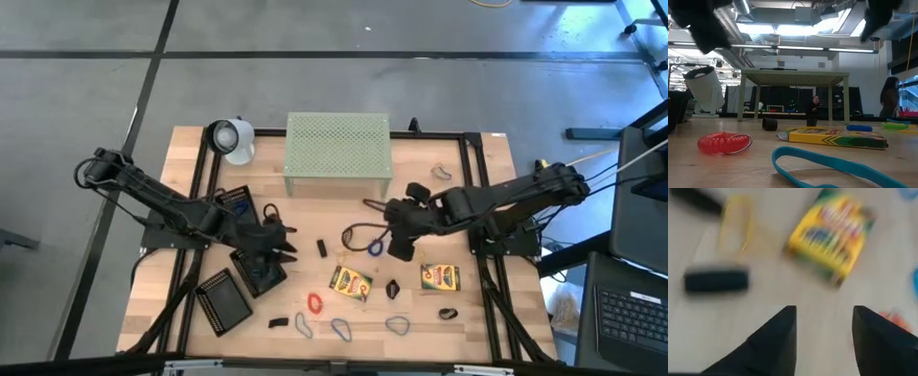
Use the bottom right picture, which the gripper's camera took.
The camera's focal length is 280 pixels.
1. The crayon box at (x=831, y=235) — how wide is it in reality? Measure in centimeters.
around 7.4 centimetres
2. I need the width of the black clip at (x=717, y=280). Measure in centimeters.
around 2.2 centimetres
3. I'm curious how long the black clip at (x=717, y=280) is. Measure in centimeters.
around 5.3 centimetres
